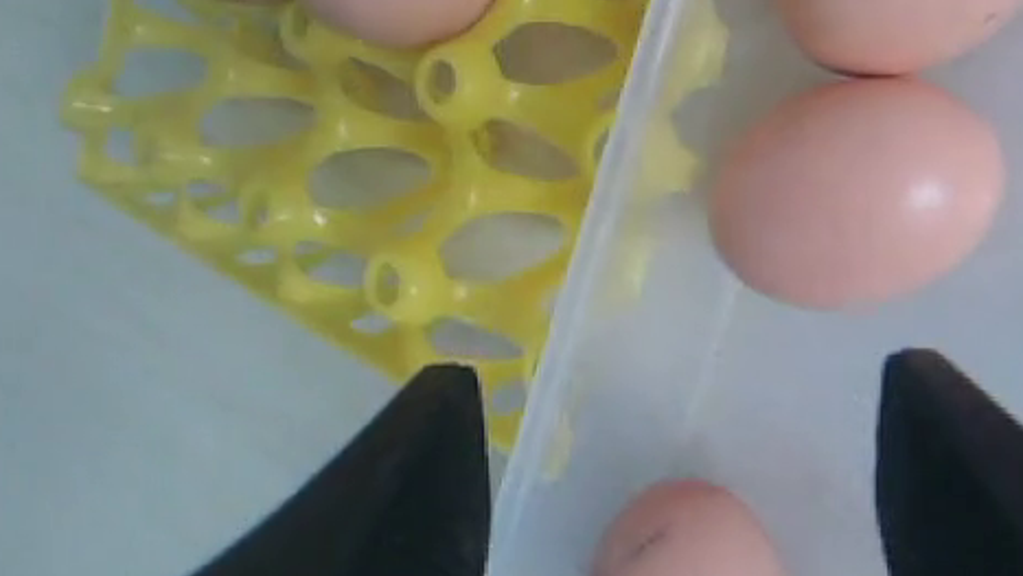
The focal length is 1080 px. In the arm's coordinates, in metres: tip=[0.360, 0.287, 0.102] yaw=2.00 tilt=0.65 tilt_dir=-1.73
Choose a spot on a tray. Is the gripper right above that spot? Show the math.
Tray: at (384, 202)
Where the gripper would land: (975, 298)
Offset right in the picture ≈ -0.146 m
Offset up in the picture ≈ 0.013 m
Picture right, in the arm's axes = (cos(yaw), sin(yaw)) = (cos(2.00), sin(2.00)) = (-0.416, 0.909)
Picture up, in the arm's axes = (-sin(yaw), cos(yaw)) = (-0.909, -0.416)
Move = offset right × picture right + offset up × picture up = -0.146 × (-0.416, 0.909) + 0.013 × (-0.909, -0.416) = (0.049, -0.138) m
New position = tip + move = (0.360, 0.287) + (0.049, -0.138) = (0.409, 0.149) m
Length of the move = √(0.049² + (-0.138)²) = 0.146 m
Lined up (within 0.02 m)? 0.146 ≥ 0.02, so no
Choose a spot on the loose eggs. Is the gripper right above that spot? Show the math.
Loose eggs: at (855, 191)
Where the gripper would land: (975, 298)
Offset right in the picture ≈ -0.010 m
Offset up in the picture ≈ 0.023 m
Picture right, in the arm's axes = (cos(yaw), sin(yaw)) = (cos(2.00), sin(2.00)) = (-0.416, 0.909)
Picture up, in the arm's axes = (-sin(yaw), cos(yaw)) = (-0.909, -0.416)
Move = offset right × picture right + offset up × picture up = -0.010 × (-0.416, 0.909) + 0.023 × (-0.909, -0.416) = (-0.017, -0.019) m
New position = tip + move = (0.360, 0.287) + (-0.017, -0.019) = (0.343, 0.268) m
Length of the move = √((-0.017)² + (-0.019)²) = 0.025 m
Lined up (within 0.02 m)? 0.025 ≥ 0.02, so no
